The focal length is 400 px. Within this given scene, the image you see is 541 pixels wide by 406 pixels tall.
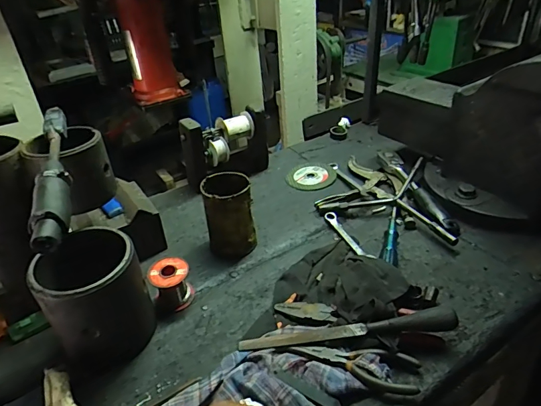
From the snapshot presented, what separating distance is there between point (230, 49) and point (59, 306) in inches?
39.94

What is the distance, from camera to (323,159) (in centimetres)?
90.6

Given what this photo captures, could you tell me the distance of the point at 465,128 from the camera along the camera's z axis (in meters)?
0.651

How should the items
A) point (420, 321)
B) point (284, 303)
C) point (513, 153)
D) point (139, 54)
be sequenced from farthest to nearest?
point (139, 54), point (513, 153), point (284, 303), point (420, 321)

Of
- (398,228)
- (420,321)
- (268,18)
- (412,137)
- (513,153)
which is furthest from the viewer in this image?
(268,18)

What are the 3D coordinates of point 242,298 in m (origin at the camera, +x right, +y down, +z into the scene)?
(-0.039, 0.134, 0.566)

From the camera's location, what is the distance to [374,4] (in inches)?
35.06

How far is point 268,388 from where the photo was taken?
1.434ft

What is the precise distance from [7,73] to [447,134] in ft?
2.503

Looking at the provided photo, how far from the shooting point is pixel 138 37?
900 millimetres

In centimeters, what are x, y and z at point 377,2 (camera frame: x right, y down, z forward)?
(23.5, -43.8, 88.1)

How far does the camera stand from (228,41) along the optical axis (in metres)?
1.236

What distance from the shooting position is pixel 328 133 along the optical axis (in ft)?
3.313

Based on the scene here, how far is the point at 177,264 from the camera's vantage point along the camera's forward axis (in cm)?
54.8

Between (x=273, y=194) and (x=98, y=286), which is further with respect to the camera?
(x=273, y=194)

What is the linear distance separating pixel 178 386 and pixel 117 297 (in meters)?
0.128

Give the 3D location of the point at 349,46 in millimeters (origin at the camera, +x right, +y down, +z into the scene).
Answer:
(453, -892, 2301)

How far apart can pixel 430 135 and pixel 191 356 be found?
1.815 ft

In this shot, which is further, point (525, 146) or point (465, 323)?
point (525, 146)

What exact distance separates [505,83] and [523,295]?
0.972 ft

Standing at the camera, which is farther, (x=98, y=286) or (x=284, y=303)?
(x=284, y=303)

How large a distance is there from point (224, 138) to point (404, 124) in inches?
13.83

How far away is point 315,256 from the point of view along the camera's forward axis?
0.617 meters
